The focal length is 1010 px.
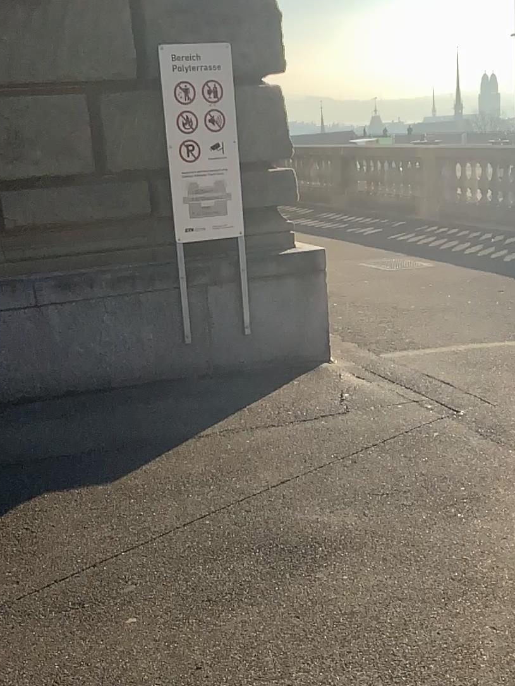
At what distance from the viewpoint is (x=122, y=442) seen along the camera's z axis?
16.2 ft

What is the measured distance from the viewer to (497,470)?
4347mm

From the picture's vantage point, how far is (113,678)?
9.42ft

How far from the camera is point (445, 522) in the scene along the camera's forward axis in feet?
12.6

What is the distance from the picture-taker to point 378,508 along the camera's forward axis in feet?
13.2

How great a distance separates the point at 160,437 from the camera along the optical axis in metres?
5.02

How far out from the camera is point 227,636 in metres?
3.09

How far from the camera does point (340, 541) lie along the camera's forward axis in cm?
373

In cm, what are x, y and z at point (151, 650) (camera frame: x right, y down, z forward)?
(-32, 92, 302)

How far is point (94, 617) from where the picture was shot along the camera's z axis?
323cm

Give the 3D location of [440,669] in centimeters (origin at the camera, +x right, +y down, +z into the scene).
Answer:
(52, 92, 283)
